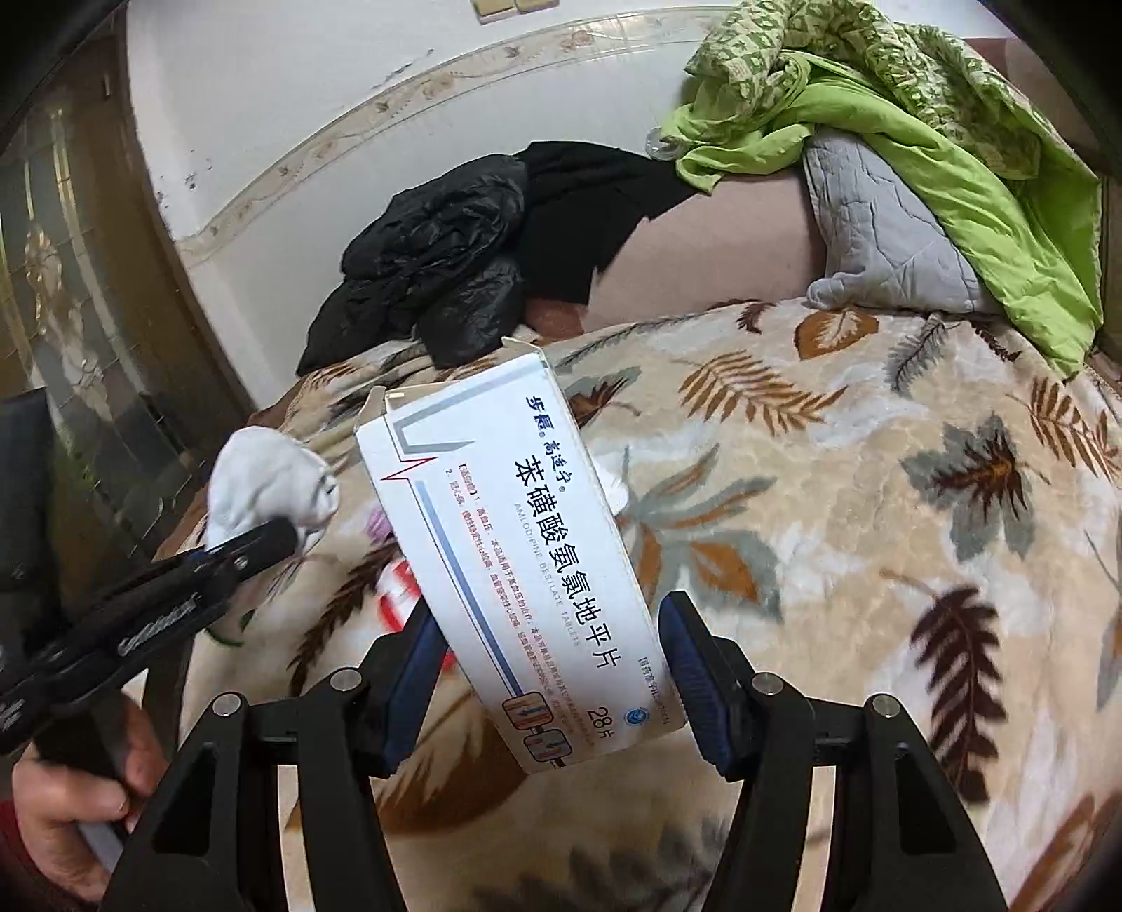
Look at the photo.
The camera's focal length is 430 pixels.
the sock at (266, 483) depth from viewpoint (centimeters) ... 16.5
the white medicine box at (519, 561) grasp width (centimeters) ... 5.0
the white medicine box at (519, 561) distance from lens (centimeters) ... 10.3
